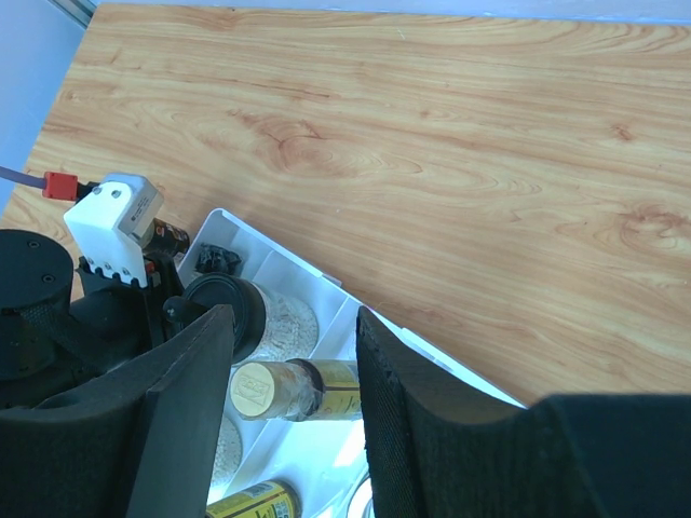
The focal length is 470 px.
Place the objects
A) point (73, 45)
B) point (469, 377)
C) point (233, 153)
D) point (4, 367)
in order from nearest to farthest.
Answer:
point (4, 367), point (469, 377), point (233, 153), point (73, 45)

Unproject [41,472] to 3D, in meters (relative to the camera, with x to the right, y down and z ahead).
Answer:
(-0.034, 0.024, 0.049)

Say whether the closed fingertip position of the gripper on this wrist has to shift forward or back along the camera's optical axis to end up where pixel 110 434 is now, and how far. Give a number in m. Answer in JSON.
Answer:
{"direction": "back", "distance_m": 0.086}

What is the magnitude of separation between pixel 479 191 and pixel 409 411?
332 millimetres

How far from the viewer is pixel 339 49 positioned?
0.467 metres

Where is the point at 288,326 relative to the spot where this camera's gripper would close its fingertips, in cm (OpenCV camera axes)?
(-2.6, 3.3, 20.5)

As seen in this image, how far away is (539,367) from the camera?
1.091 feet

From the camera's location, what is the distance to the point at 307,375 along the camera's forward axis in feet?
0.881

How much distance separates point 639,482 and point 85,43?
31.78 inches

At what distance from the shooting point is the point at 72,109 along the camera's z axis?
2.036ft

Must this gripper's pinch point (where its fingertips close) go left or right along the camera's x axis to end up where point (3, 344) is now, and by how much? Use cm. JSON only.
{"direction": "left", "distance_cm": 15.6}

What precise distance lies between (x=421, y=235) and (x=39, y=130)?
25.02 inches

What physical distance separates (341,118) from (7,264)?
12.31 inches

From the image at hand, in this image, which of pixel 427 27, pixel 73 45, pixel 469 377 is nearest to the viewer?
pixel 469 377

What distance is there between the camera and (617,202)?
0.340 m

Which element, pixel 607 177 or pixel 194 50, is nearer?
pixel 607 177

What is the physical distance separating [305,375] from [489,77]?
0.295 metres

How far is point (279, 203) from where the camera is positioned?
0.449 metres

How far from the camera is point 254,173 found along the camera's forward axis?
47.0cm

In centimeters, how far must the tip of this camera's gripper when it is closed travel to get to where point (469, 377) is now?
19.3

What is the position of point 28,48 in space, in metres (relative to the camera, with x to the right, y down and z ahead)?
(-0.462, -0.309, 0.634)

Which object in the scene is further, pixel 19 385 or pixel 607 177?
pixel 607 177

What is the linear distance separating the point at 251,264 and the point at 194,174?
138 mm

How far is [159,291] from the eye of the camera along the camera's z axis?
326mm

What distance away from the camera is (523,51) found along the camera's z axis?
1.288 ft

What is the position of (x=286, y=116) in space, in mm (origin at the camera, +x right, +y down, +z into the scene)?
(-61, -147, 472)

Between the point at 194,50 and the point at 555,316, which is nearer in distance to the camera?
the point at 555,316
